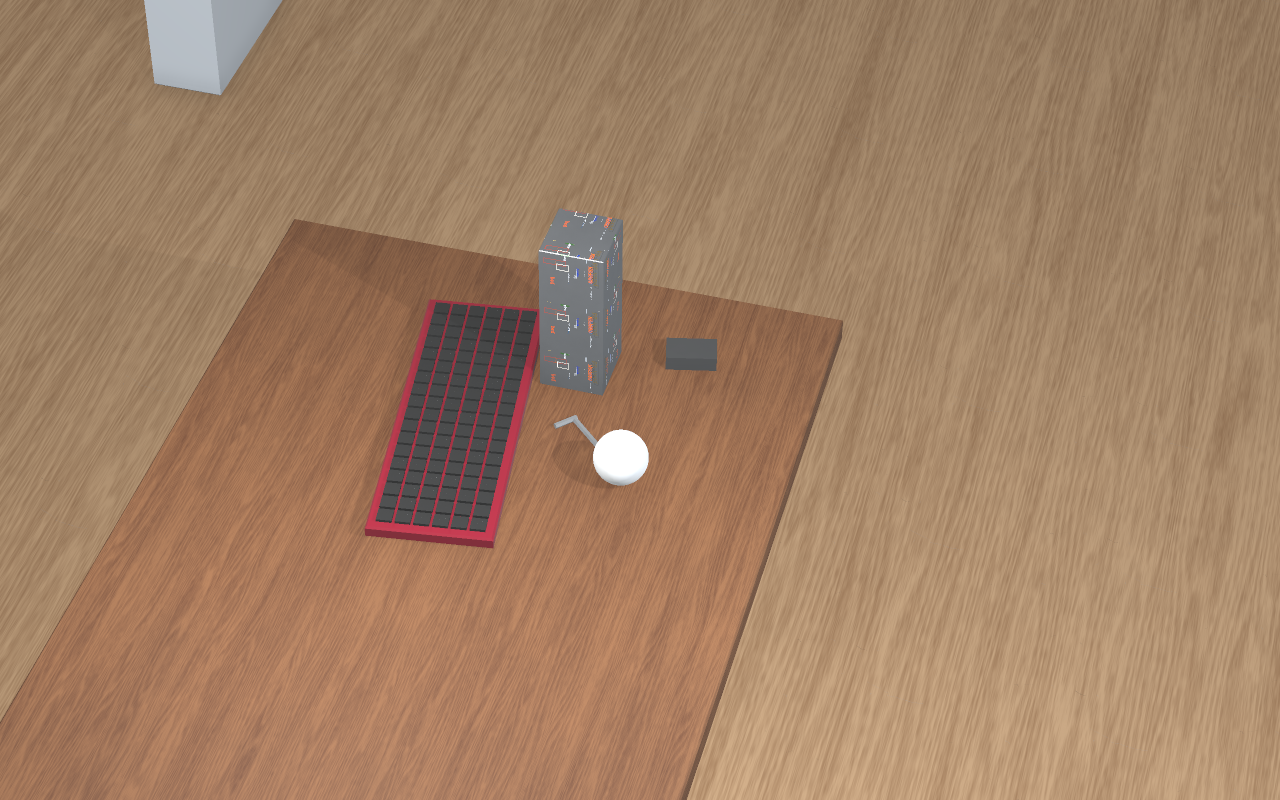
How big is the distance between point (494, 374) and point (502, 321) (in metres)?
0.086

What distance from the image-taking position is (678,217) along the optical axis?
4.201m

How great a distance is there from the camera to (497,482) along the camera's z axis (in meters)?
2.867

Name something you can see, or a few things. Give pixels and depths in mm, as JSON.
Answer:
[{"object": "box", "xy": [580, 301], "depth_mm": 2907}, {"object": "keyboard", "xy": [457, 425], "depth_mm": 2925}]

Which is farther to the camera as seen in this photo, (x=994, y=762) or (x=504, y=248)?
(x=504, y=248)

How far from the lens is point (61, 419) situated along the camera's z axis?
3855 millimetres

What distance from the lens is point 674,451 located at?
2.925 meters

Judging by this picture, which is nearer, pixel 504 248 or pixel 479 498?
pixel 479 498

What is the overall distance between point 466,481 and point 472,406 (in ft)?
0.370

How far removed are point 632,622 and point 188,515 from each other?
469 millimetres

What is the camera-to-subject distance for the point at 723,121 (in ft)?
14.369

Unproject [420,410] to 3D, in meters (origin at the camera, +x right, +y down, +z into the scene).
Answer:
(-0.229, 0.011, 2.941)

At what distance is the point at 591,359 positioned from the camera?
2957 mm

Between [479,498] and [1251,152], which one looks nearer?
[479,498]

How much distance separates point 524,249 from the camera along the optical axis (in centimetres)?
414.0

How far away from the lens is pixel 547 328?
294.5 centimetres

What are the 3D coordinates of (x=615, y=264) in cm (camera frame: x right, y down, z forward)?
(-2.5, -14.0, 292.3)

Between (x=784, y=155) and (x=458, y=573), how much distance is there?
1.670 metres
